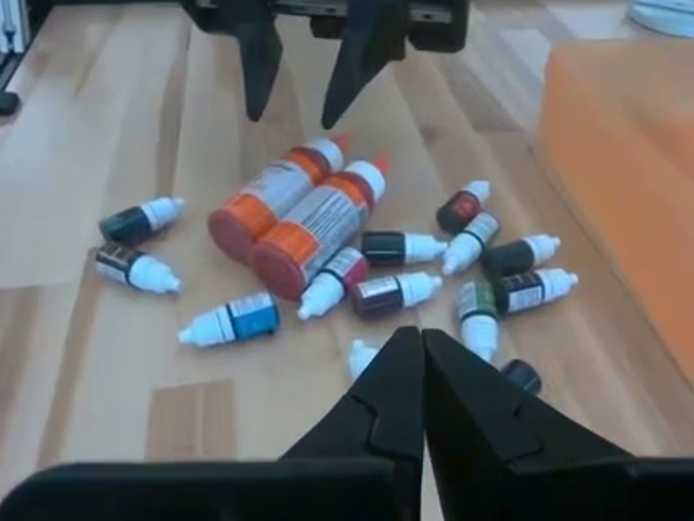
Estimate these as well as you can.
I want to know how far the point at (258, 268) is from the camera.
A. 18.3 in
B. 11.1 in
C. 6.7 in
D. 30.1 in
B.
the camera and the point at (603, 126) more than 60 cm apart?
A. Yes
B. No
B.
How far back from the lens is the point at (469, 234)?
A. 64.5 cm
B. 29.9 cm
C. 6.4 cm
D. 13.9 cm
B.
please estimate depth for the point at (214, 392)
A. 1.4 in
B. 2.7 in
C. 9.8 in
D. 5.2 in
C.
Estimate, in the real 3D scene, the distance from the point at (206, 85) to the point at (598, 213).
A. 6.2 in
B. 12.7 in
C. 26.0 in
B.
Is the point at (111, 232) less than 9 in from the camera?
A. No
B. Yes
A.
